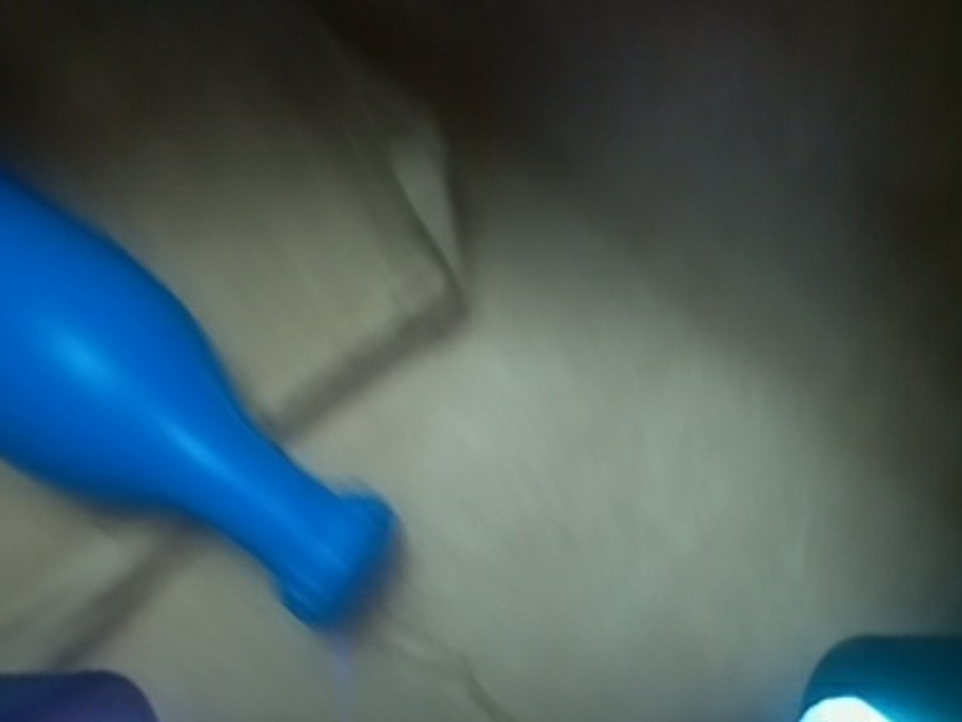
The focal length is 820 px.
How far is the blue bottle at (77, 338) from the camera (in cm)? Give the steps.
Actual span ≈ 3.1 cm
Opposite edges: (0, 454), (130, 259)
Span in the image = √((130 − 0)² + (454 − 259)²) = 234 px
Depth = focal length × actual span / span in the image = 820 × 3.1 / 234 = 10.9 cm
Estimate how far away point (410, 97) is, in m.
0.13
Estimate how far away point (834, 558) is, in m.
0.11
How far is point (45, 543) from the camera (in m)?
0.13
